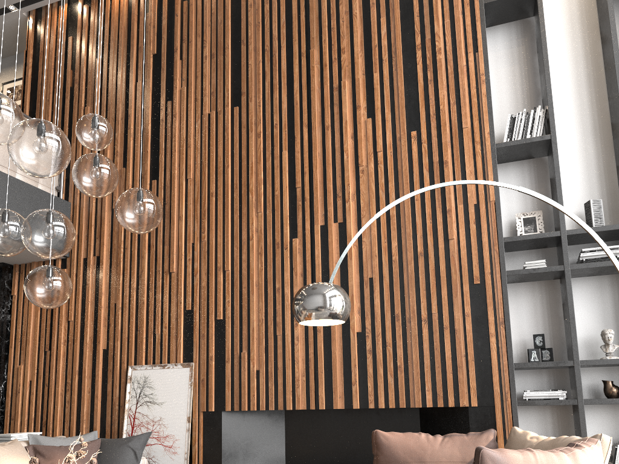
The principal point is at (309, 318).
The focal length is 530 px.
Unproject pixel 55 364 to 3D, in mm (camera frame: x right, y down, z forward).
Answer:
(-2634, 476, 5483)

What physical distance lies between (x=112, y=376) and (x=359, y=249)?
2741 mm

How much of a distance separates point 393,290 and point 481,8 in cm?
262

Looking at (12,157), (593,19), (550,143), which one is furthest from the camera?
(593,19)

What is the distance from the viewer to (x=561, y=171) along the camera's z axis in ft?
14.9

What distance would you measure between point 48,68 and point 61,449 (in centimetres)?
447

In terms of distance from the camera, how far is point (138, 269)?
5307 millimetres

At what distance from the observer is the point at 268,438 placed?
16.2ft

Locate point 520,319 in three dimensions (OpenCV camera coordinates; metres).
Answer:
(1.79, 0.01, 4.49)

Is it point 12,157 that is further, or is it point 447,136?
point 447,136

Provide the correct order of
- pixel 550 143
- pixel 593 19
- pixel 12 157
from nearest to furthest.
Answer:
pixel 12 157
pixel 550 143
pixel 593 19

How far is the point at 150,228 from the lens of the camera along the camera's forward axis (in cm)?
274

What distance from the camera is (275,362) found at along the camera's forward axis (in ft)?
15.3

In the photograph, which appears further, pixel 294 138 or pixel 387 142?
pixel 294 138

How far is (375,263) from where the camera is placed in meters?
4.46

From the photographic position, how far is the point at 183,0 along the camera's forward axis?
5596 millimetres

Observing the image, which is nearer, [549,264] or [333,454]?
[549,264]

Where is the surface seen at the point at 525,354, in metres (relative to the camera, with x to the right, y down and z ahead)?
(1.81, 0.30, 4.44)

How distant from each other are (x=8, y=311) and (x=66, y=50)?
10.0 ft

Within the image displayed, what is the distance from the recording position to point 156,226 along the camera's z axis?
2.77m

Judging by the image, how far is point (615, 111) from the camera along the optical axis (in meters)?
4.29

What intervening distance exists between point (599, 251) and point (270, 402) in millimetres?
2926

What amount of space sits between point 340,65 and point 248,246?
1.86 m
